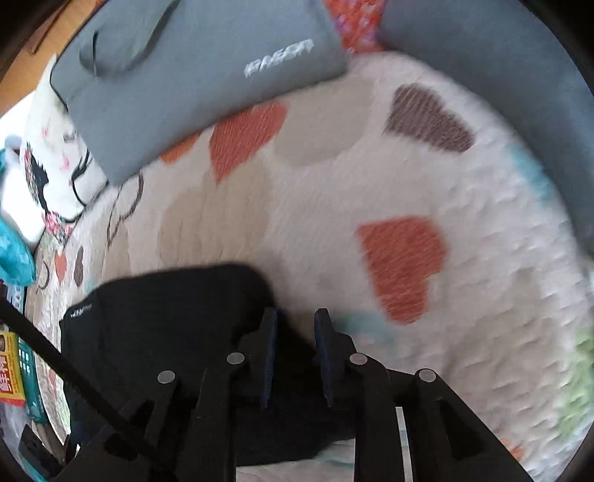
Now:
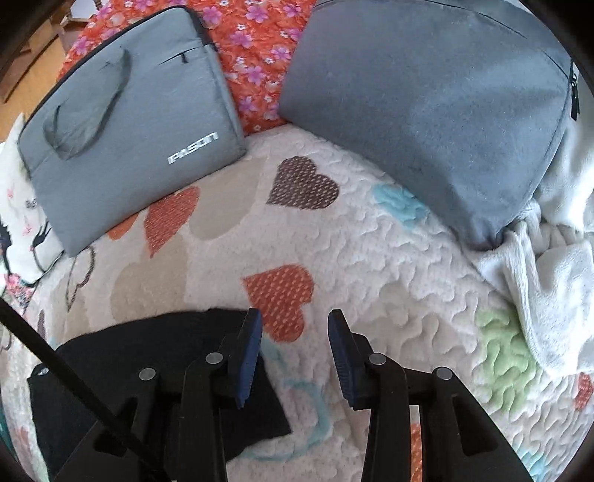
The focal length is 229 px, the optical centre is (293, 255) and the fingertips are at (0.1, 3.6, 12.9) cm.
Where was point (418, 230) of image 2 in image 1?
[549, 212]
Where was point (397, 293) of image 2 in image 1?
[527, 285]
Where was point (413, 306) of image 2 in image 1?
[536, 305]
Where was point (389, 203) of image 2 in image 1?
[523, 169]
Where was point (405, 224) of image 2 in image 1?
[539, 202]
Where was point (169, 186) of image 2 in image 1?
[244, 100]
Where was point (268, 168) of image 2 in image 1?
[381, 90]
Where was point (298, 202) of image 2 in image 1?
[428, 137]
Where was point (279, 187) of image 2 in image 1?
[400, 114]
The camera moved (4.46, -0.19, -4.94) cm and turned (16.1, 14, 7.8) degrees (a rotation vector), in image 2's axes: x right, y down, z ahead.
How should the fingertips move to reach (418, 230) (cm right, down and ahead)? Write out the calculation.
Match in image 1: (549, 212)
Lens distortion: too large to triangulate
Depth ≈ 17.8 cm
Right of the camera ≈ 10.9 cm
Down from the camera ≈ -2.2 cm
Offset = (right, down, depth) - fingertips = (10.9, -2.2, 17.8) - (0.1, 3.6, 12.9) = (10.8, -5.8, 4.9) cm
Between the fingers? no
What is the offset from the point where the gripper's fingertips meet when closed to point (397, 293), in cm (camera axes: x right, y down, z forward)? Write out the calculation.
Match in image 1: (527, 285)
Lens distortion: too large to triangulate
Depth ≈ 15.7 cm
Right of the camera ≈ 7.8 cm
Down from the camera ≈ 2.9 cm
Offset = (right, down, depth) - fingertips = (7.8, 2.9, 15.7) - (0.1, 3.6, 12.9) = (7.7, -0.7, 2.8) cm
Between the fingers? no
